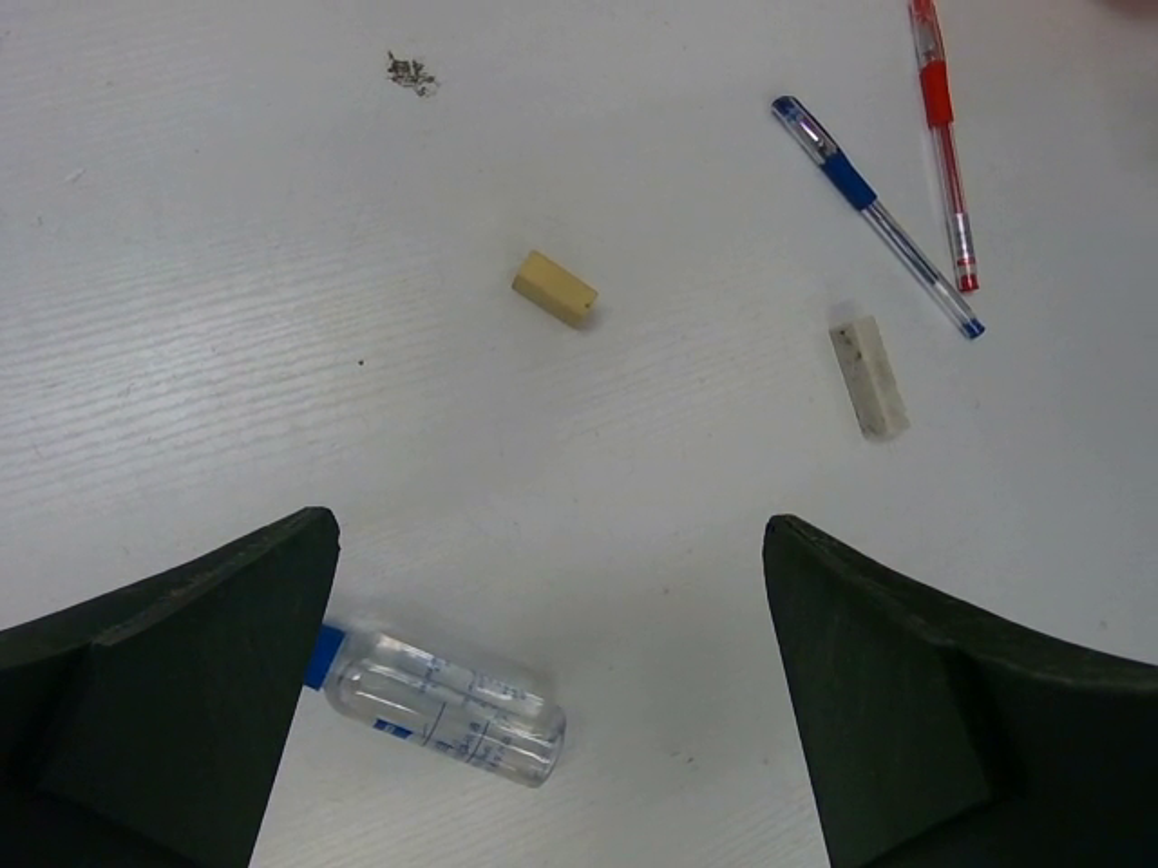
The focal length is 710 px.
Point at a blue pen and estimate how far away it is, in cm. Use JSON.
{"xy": [793, 116], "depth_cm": 32.4}
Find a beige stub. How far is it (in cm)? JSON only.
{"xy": [545, 281], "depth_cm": 28.1}
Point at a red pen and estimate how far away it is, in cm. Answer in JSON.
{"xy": [927, 31], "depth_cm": 34.2}
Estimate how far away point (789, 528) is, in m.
0.134
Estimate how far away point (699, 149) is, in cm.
32.0
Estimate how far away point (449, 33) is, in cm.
29.9
